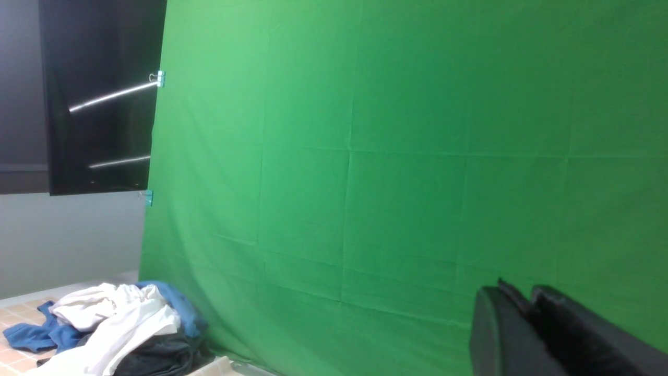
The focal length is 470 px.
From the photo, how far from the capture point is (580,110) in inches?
22.97

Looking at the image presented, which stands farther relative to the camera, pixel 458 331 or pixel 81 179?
pixel 81 179

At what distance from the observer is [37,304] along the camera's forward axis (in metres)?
1.092

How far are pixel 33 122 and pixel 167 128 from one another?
0.989 ft

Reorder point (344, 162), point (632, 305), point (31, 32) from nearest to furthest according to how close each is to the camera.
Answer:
point (632, 305), point (344, 162), point (31, 32)

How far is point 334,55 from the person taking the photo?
78.4cm

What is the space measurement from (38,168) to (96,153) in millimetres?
123

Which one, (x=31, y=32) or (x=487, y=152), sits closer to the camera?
(x=487, y=152)

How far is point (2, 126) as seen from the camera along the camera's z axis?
1002 mm

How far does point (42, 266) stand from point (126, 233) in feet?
0.816

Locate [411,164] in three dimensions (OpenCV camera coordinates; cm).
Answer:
(10.1, -4.8, 70.4)

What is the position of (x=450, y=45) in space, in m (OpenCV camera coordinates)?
(0.152, -0.214, 0.673)

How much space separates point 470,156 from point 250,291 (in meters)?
0.479

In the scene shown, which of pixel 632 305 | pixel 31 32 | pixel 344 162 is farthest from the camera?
pixel 31 32

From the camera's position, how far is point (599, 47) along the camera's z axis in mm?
573

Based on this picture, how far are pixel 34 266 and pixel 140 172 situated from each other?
1.133ft

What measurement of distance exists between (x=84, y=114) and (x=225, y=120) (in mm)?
404

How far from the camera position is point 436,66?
0.684 m

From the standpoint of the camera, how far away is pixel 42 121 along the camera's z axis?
105.6cm

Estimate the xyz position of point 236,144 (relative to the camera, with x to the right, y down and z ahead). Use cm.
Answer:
(-20.6, -10.1, 91.1)

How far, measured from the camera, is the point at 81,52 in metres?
1.071

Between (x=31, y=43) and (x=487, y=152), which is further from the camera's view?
(x=31, y=43)

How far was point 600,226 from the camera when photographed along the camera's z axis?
57.1cm
